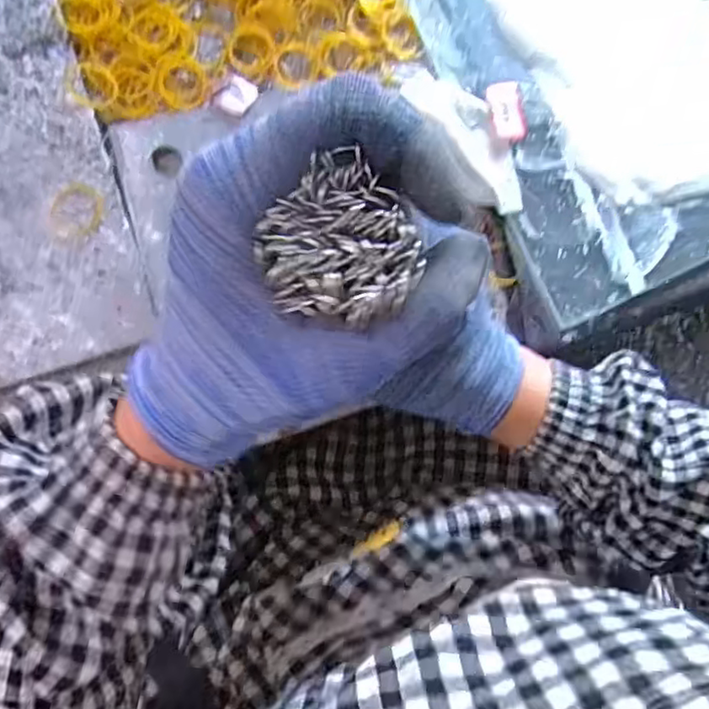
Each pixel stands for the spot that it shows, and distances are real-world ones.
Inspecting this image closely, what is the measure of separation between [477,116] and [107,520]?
13.02 inches

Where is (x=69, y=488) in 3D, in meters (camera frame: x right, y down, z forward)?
(-0.094, 0.044, 0.219)

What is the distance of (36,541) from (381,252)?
0.479 ft

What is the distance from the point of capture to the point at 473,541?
1.353 feet

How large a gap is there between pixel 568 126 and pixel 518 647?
32.4 centimetres

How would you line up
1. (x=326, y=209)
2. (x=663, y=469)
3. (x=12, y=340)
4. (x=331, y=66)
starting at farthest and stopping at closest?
(x=331, y=66) > (x=12, y=340) > (x=663, y=469) > (x=326, y=209)

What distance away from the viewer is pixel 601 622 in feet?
0.810

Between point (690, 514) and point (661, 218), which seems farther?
point (661, 218)

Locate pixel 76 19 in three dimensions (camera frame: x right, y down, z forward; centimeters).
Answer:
(-16.9, -20.3, 40.1)

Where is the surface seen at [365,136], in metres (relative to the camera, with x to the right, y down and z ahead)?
(0.003, -0.059, 0.179)

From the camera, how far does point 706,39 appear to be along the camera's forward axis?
1.464 ft

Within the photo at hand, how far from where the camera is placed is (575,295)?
0.425 metres

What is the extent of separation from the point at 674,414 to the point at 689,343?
3.151 feet

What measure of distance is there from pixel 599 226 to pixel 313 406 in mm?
307

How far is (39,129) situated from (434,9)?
10.13 inches

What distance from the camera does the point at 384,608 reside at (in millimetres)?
380

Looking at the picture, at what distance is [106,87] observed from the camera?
399 mm

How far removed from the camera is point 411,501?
46.2 centimetres

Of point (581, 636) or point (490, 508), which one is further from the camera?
point (490, 508)

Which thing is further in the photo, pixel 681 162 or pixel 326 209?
pixel 681 162

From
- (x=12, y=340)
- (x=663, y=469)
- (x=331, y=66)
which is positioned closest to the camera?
(x=663, y=469)

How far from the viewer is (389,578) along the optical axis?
1.280ft

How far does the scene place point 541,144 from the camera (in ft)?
1.405
